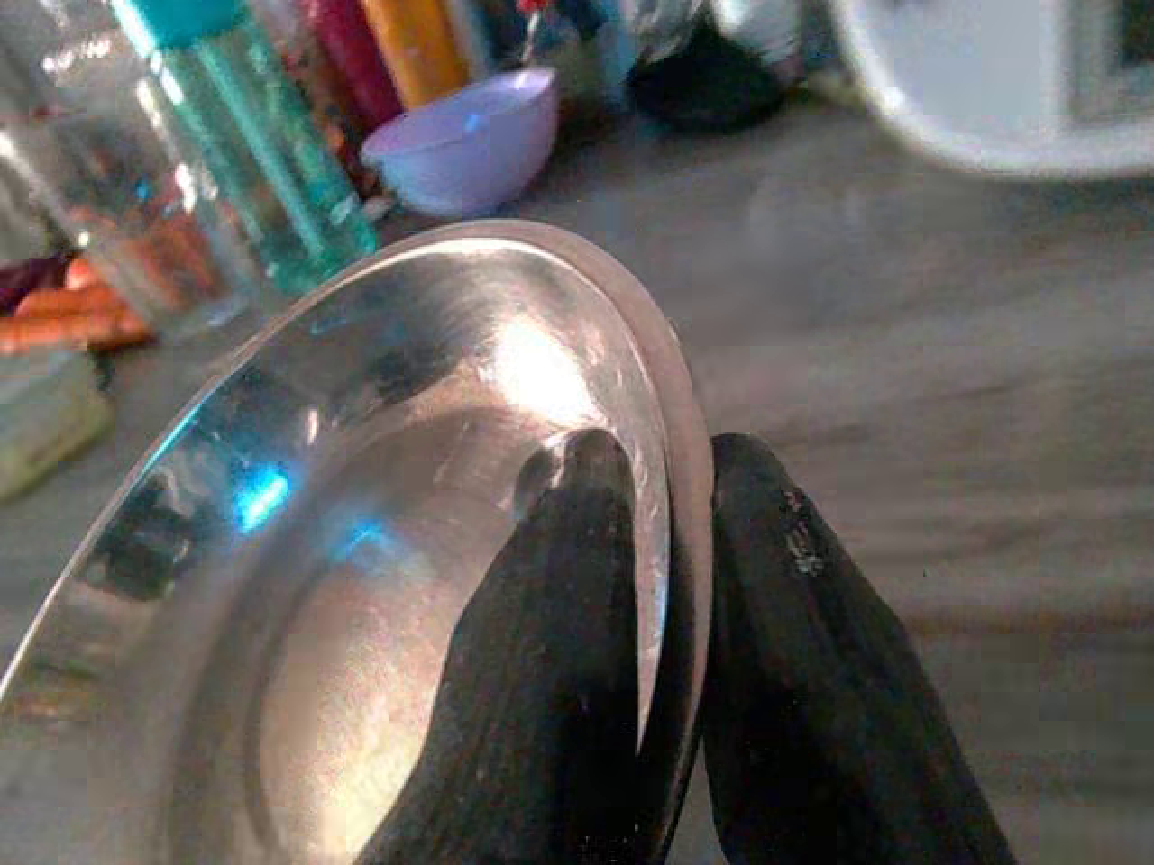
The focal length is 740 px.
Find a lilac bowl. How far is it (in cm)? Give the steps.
Location: (462, 154)
Endpoints: (389, 187), (555, 116)
Span in pixels = sqrt((555 - 389)^2 + (187 - 116)^2) = 181 px
Physical span: about 11.3 cm
Distance from the camera = focal length * physical span / span in pixels = 740 * 11.3 / 181 = 46.2 cm
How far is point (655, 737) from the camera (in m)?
0.069
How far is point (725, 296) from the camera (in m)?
0.285
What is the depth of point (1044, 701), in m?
0.131
